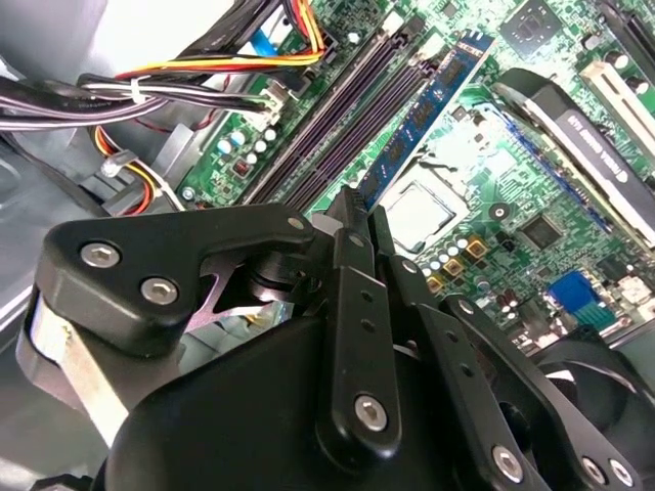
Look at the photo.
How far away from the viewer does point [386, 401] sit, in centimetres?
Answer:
7 centimetres
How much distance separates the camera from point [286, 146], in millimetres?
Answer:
224 millimetres
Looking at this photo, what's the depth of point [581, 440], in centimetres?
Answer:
9 centimetres
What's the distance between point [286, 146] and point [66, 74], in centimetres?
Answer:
14 centimetres
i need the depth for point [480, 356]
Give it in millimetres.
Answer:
108 millimetres
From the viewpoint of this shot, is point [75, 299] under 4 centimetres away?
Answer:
no
